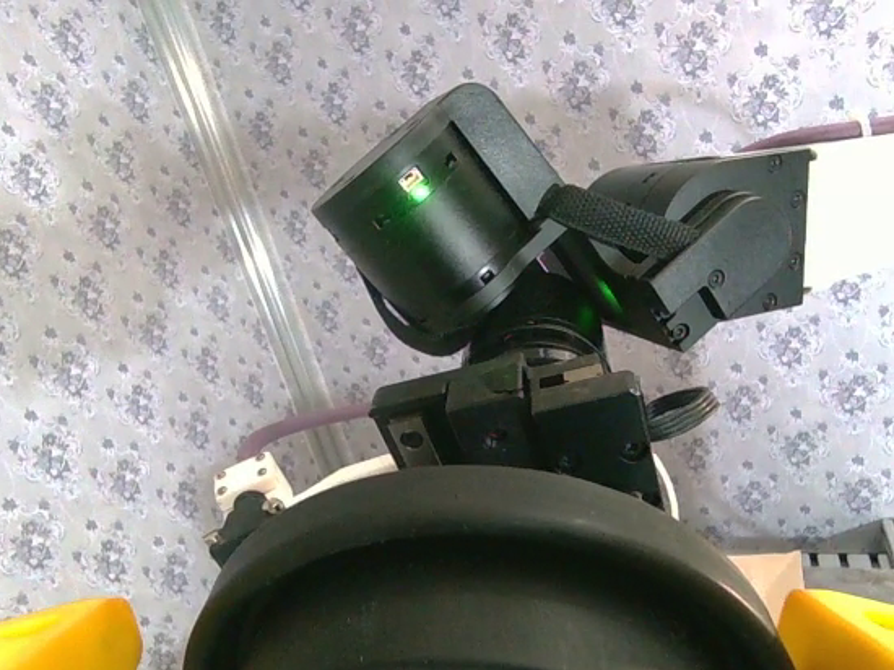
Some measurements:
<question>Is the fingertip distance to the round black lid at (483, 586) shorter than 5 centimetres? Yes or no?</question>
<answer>yes</answer>
